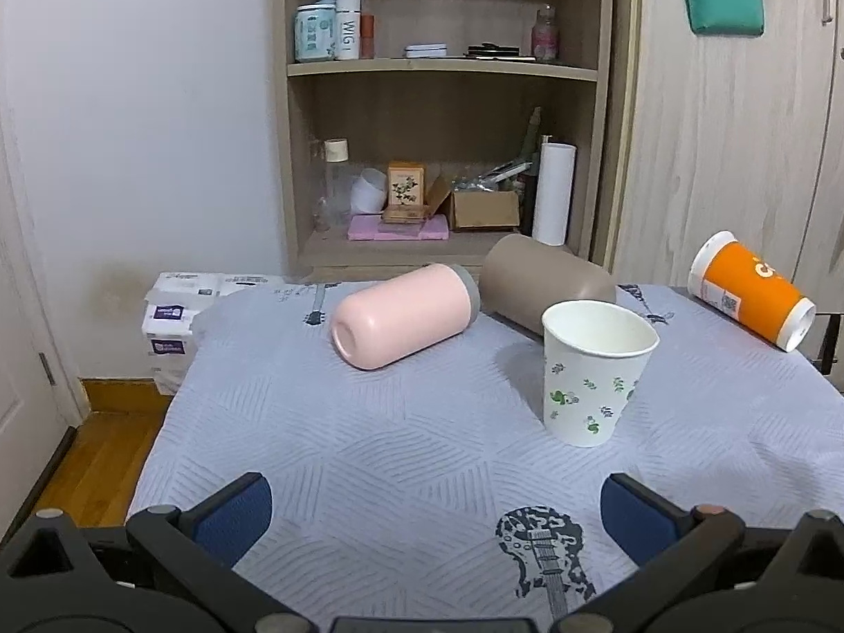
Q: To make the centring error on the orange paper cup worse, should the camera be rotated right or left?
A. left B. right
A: A.
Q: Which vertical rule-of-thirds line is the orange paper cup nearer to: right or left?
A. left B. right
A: B.
